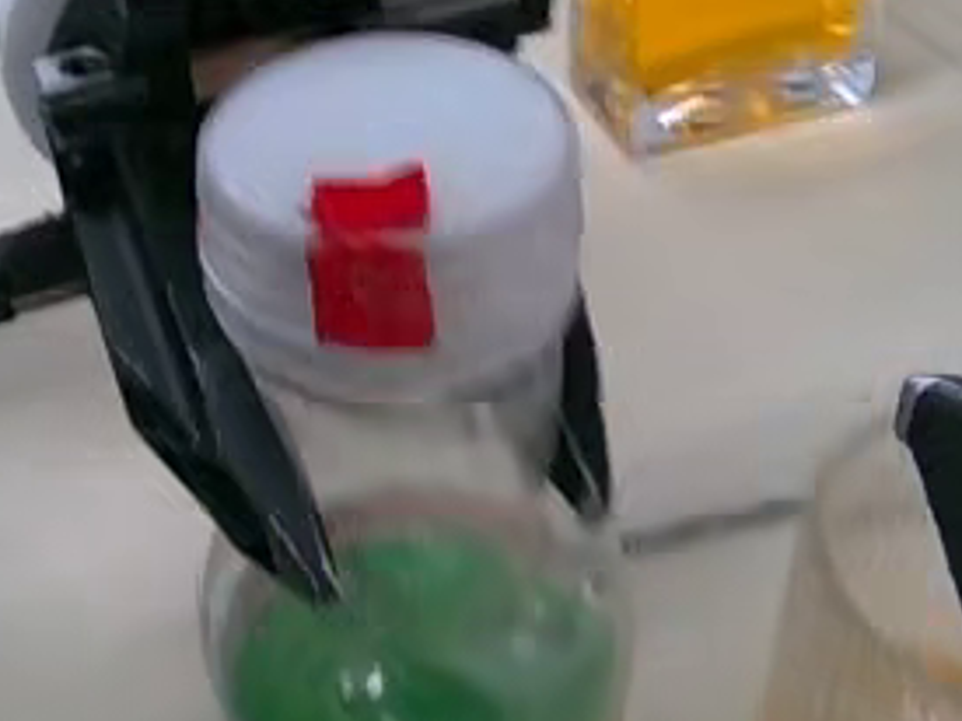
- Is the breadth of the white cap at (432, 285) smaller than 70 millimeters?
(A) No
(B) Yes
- B
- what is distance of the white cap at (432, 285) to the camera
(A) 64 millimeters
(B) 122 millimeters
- B
